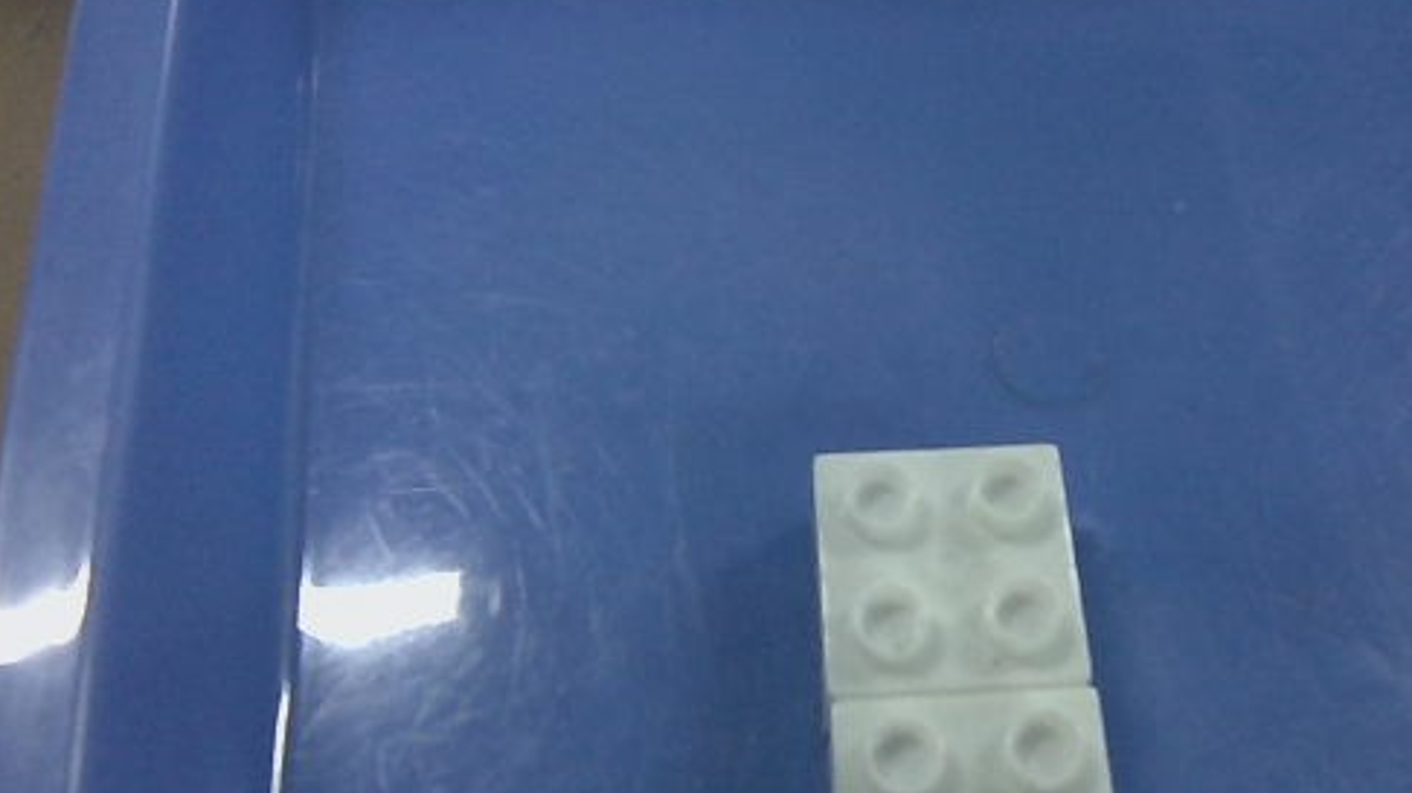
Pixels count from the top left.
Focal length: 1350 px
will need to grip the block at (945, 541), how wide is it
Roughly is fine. ~0.03 m.
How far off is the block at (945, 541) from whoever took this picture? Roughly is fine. ~0.17 m.
